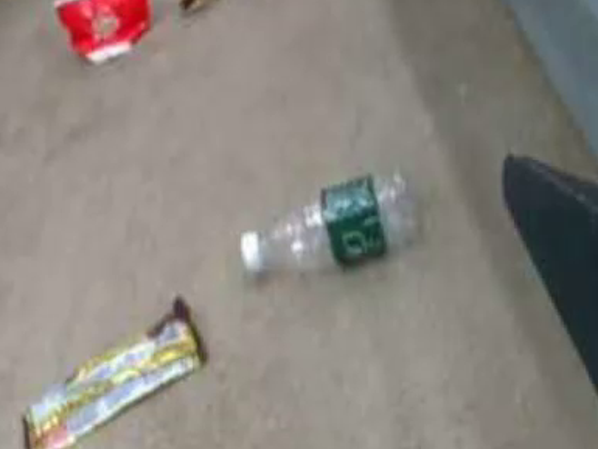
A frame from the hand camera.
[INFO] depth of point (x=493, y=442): 673 mm
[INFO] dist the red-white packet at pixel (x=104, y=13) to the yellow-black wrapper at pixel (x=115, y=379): 594 mm
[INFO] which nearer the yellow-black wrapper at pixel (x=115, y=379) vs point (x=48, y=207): the yellow-black wrapper at pixel (x=115, y=379)
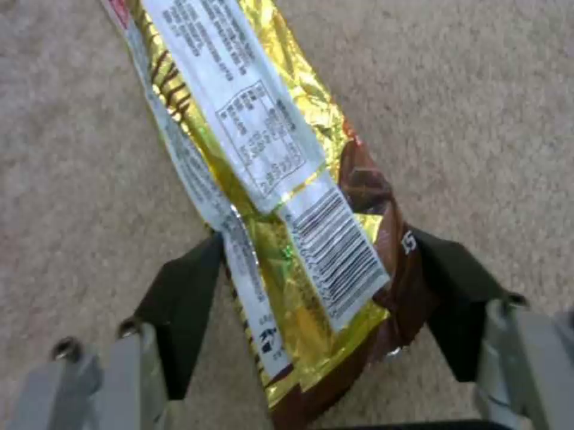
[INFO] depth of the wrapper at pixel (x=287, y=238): 115 mm
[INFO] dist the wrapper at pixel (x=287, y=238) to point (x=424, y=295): 56 mm
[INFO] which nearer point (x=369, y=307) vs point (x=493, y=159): point (x=369, y=307)
